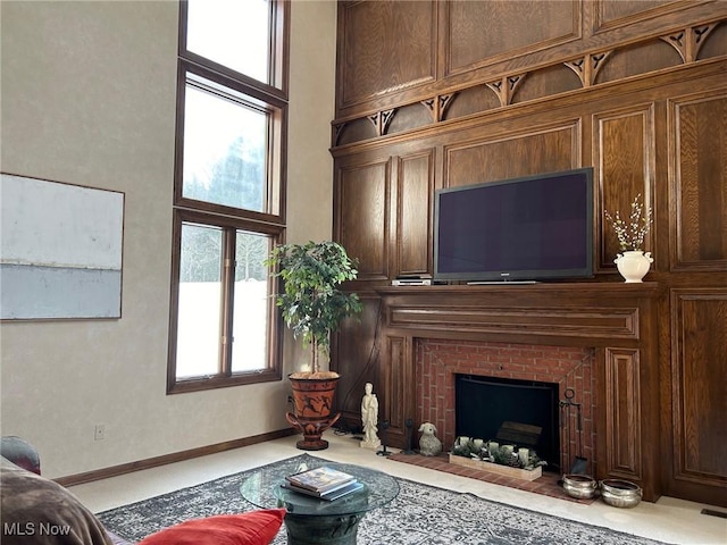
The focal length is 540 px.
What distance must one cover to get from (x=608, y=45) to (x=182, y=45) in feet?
10.9

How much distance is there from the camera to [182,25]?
4453 mm

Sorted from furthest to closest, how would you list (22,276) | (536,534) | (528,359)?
1. (528,359)
2. (22,276)
3. (536,534)

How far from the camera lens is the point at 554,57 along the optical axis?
14.0ft

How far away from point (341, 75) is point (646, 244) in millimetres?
3557

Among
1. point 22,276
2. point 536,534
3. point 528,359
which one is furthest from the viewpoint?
point 528,359

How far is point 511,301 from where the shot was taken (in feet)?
13.5

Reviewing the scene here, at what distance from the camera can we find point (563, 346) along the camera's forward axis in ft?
13.0

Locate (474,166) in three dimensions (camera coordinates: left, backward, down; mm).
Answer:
(-955, -4676, -916)

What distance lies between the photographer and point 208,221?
4.60 meters

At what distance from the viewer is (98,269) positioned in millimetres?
3826

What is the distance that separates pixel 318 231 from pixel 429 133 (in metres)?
1.50

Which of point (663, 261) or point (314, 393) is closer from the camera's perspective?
point (663, 261)

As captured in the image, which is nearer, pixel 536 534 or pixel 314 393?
pixel 536 534

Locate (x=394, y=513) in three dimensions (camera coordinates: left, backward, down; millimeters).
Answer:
(-184, -3186, 1418)

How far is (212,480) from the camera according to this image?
378cm

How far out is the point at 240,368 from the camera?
492 centimetres

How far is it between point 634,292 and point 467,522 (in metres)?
1.79

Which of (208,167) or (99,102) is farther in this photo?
(208,167)

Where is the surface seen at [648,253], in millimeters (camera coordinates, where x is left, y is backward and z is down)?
(-1917, -3652, -126)

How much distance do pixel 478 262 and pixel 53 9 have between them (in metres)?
3.55

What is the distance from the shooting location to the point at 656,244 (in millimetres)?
3717

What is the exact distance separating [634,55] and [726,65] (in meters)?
0.63
